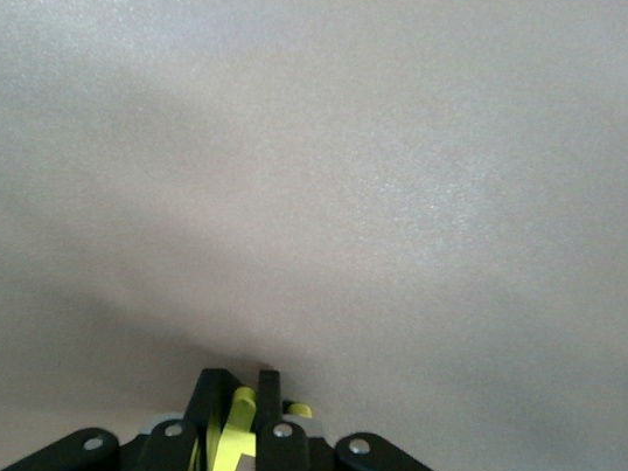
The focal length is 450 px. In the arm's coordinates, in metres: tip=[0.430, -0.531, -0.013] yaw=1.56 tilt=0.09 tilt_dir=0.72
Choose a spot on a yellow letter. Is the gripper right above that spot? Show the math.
Yellow letter: pixel (237, 436)
Where the gripper would land: (240, 411)
Offset right in the picture ≈ -0.001 m
Offset up in the picture ≈ 0.000 m
Picture right, in the arm's axes = (cos(yaw), sin(yaw)) = (cos(1.56), sin(1.56)) = (0.011, 1.000)
Picture up, in the arm's axes = (-sin(yaw), cos(yaw)) = (-1.000, 0.011)
Move = offset right × picture right + offset up × picture up = -0.001 × (0.011, 1.000) + 0.000 × (-1.000, 0.011) = (0.000, -0.001) m
New position = tip + move = (0.430, -0.531) + (0.000, -0.001) = (0.430, -0.532) m
Length of the move = √(0.000² + (-0.001)²) = 0.001 m
Lined up (within 0.02 m)? 0.001 < 0.02, so yes
